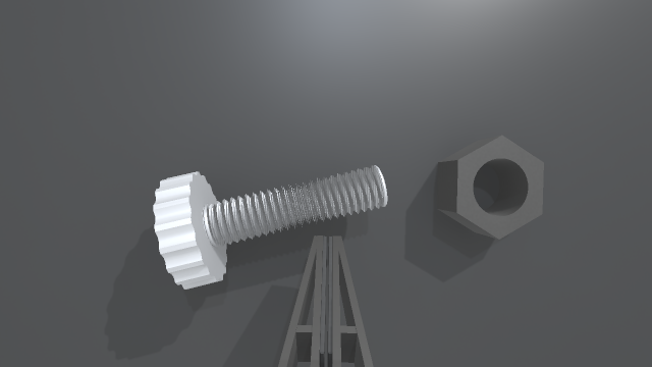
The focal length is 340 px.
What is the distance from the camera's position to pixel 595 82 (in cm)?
11.3

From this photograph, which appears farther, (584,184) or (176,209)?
(584,184)

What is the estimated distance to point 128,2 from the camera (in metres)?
0.099

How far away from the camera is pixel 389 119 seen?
10.7 cm

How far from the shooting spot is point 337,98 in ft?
0.345

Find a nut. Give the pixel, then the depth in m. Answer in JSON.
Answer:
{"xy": [512, 187], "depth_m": 0.104}

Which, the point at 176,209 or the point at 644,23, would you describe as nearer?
the point at 176,209

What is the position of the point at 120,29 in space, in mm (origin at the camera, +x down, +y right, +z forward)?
(-45, -60, 99)

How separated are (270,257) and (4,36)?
9.9 centimetres

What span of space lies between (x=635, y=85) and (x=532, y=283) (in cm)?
7.6

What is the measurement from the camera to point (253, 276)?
0.339 ft

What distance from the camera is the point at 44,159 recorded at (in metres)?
0.098

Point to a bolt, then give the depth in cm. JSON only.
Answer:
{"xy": [212, 225], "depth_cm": 8.4}

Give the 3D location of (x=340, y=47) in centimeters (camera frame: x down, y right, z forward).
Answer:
(-4.2, 0.5, 10.5)

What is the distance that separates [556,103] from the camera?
11.2cm

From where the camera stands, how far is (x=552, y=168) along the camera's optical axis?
0.112 metres

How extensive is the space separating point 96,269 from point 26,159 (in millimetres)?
37

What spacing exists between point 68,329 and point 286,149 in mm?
83
